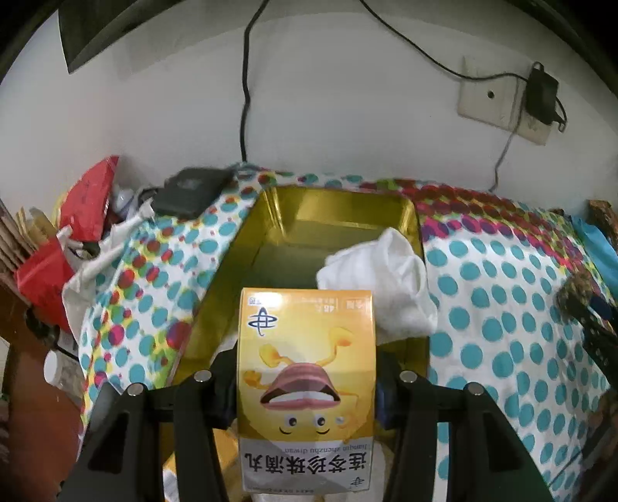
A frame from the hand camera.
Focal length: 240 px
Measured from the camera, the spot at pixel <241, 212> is 28.8 centimetres away.
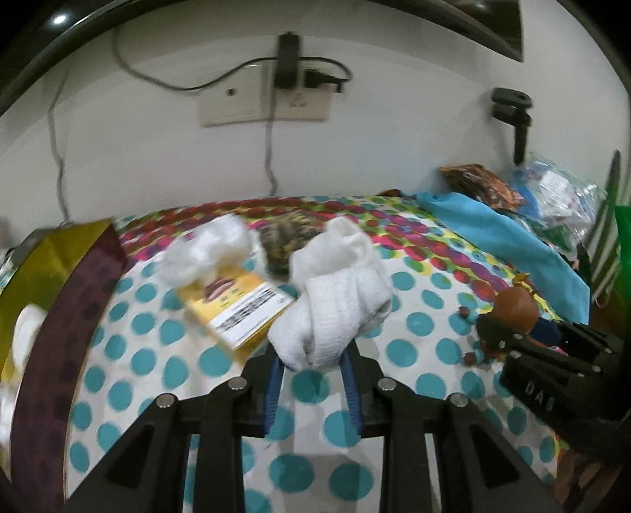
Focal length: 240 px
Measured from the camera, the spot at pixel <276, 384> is 8.6 centimetres away.
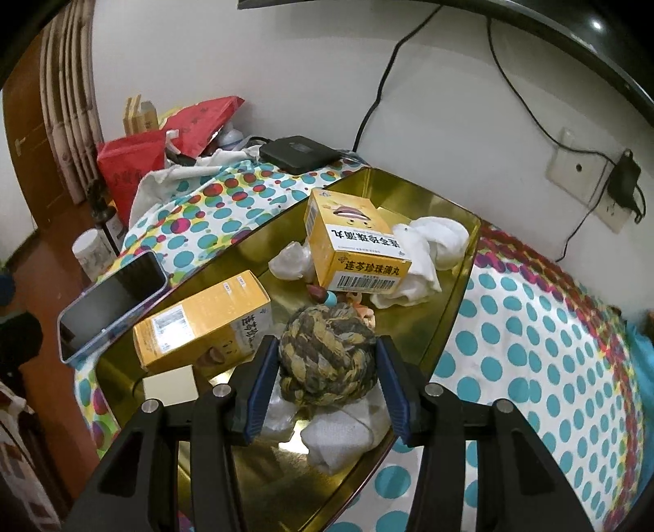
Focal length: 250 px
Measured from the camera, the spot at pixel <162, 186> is 33.1 centimetres away.
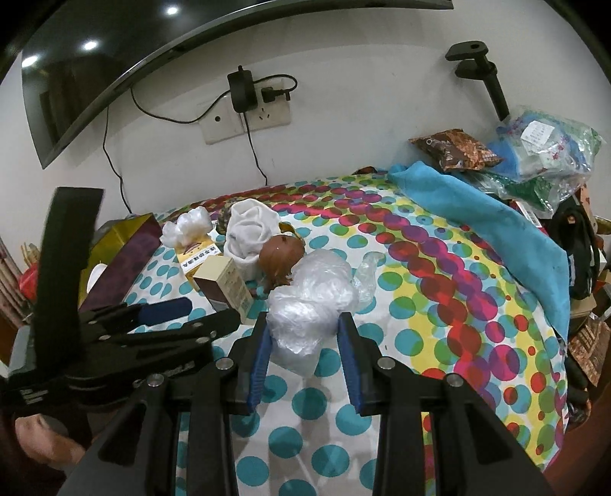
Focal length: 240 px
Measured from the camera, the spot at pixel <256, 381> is 7.5 centimetres away.
